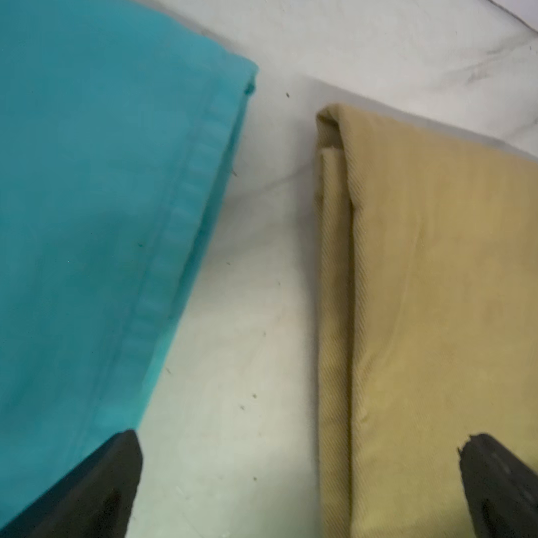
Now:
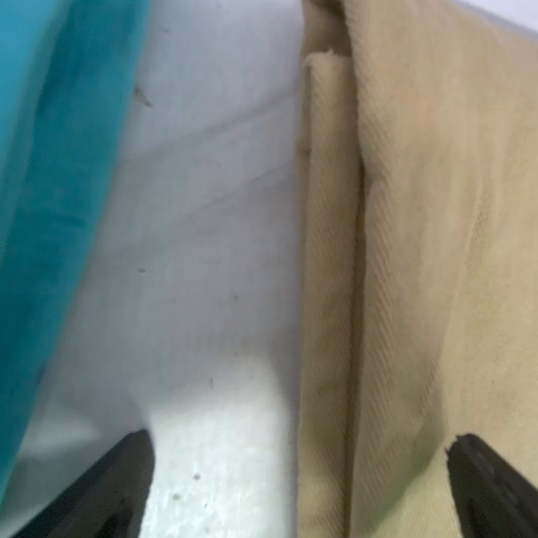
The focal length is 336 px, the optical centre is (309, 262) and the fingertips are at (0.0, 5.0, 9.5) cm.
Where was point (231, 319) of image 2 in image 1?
[276, 296]
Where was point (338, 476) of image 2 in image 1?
[343, 390]
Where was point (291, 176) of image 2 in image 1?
[311, 212]
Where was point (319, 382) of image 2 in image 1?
[330, 332]
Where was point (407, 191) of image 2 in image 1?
[376, 219]
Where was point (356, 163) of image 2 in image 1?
[347, 202]
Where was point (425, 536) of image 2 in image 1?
[399, 429]
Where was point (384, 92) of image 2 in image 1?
[360, 166]
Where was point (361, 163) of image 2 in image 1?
[351, 204]
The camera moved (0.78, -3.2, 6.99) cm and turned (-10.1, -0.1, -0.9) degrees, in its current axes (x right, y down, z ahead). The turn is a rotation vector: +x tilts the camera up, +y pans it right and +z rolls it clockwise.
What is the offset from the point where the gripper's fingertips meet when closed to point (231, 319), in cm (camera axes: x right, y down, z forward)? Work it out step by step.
Same point in image 1: (276, 296)
Lens distortion: small
Corrected for the turn = (276, 296) rotated by (10.1, 0.1, 0.9) degrees = (277, 236)
Disparity in y = 236 - 319 = -83 px
Pixels from centre = 236 - 262 = -26 px
Depth = (focal length * move down - pixels from centre * move ahead) / disparity = (336 * (-3.2) - (-26) * 6.99) / (-83) = (-1075.2 - (-181.74)) / (-83) = -893.46 / (-83) = 10.8 cm
Right of the camera = (x - centre x) * depth / focal length = (231 - 309) * 10.8 / 336 = -2.5 cm
Down from the camera = (y - centre y) * depth / focal length = (319 - 262) * 10.8 / 336 = 1.8 cm
Offset = (right, down, depth) - fingertips = (-2.5, 1.8, 10.8) - (0.0, 5.0, 9.5) = (-2.5, -3.2, 1.3) cm
Would closing now pinch that exact spot? no
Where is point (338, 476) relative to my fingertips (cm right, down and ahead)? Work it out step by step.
Same point in image 1: (343, 390)
Lens distortion: small
Corrected for the turn = (343, 390) rotated by (10.1, 0.1, 0.9) degrees = (340, 326)
Disparity in y = 326 - 476 = -150 px
Pixels from centre = 326 - 262 = 64 px
Depth = (focal length * move down - pixels from centre * move ahead) / disparity = (336 * (-3.2) - 64 * 6.99) / (-150) = (-1075.2 - 447.36) / (-150) = -1522.56 / (-150) = 10.2 cm
Right of the camera ≈ 0.9 cm
Down from the camera ≈ 6.1 cm
Offset = (right, down, depth) - fingertips = (0.9, 6.1, 10.2) - (0.0, 5.0, 9.5) = (0.9, 1.1, 0.7) cm
Would closing now pinch that exact spot? maybe
